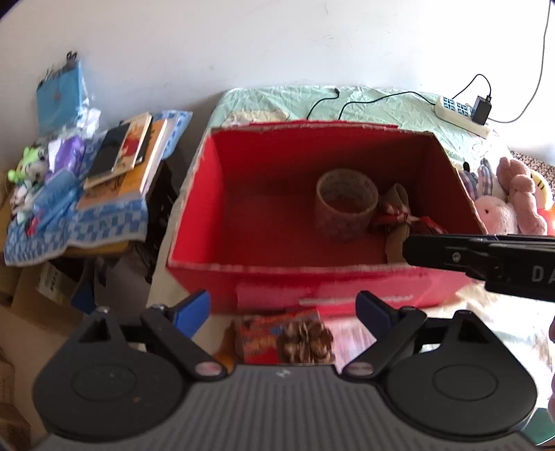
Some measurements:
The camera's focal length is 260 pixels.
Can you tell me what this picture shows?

A black gripper is held over a table with a large open container holding a few items, with soft toys and a cloth-covered surface nearby.

Where along the depth axis is the red box seen at (278, 284), counting from the camera?

around 201 mm

At what distance from the camera does pixel (355, 175) appear?

around 341 mm

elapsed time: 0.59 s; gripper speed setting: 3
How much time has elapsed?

The elapsed time is 0.59 s.

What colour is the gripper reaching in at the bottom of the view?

Black.

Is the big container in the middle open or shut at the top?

It is open at the top, so its inside is visible.

